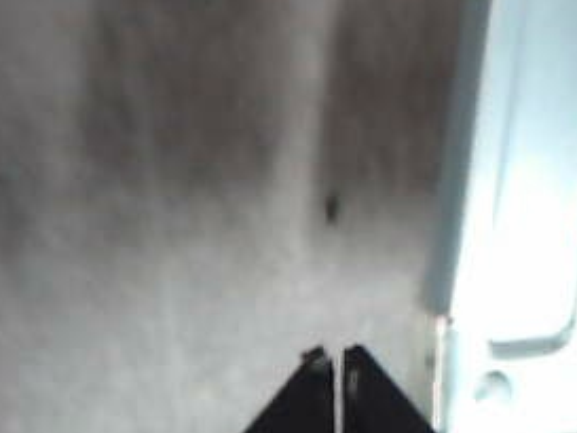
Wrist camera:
**Question:** Which sits further from the lens, point <140, 254> or point <375, 300>? Format: JSON
**Answer:** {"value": "point <375, 300>"}

**Question:** I want to know how far point <328, 370> is from the camera. (Unit: millimetres) Format: JSON
**Answer:** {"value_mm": 114}

**Question:** What distance separates point <20, 146> from the camera in millimetres? Format: JSON
**Answer:** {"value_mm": 137}

**Question:** How far from point <375, 300> is point <423, 70> in millimetres? Format: JSON
**Answer:** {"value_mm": 43}

